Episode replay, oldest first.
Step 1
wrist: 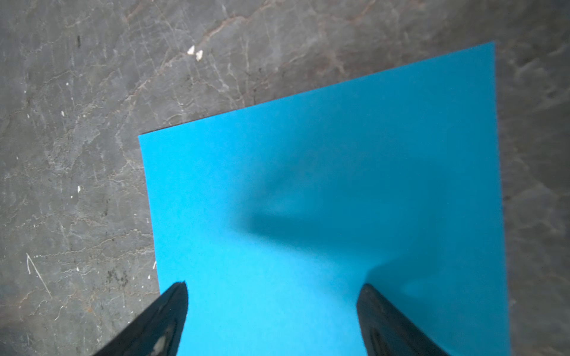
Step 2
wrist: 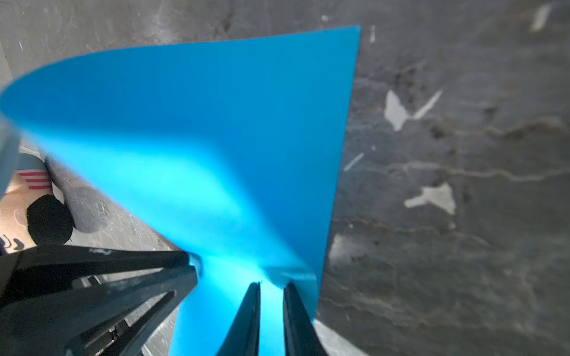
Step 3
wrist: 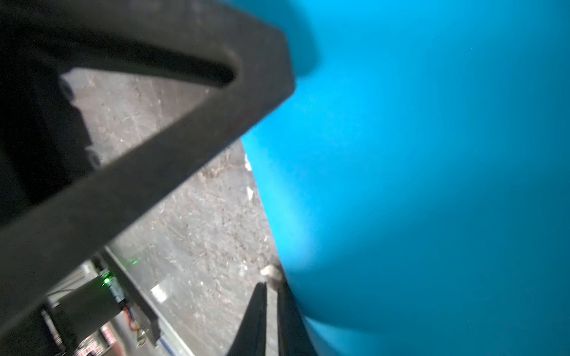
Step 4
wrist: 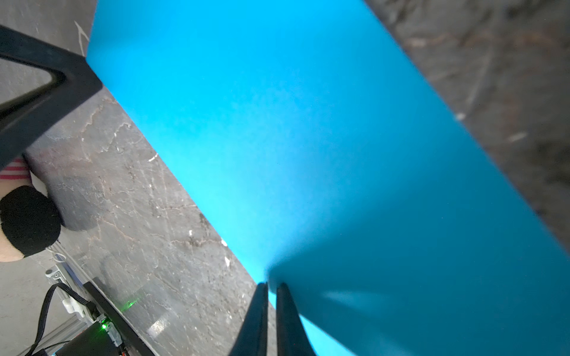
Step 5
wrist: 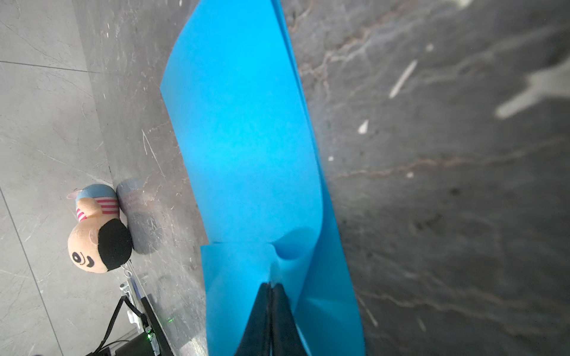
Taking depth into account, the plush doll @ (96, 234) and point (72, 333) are 40 cm apart.
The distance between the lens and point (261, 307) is 8 cm.
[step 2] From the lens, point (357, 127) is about 6 cm away.
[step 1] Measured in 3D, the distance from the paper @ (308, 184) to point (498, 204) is 7 cm.
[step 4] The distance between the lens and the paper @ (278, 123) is 7 cm.
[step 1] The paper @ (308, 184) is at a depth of 10 cm.
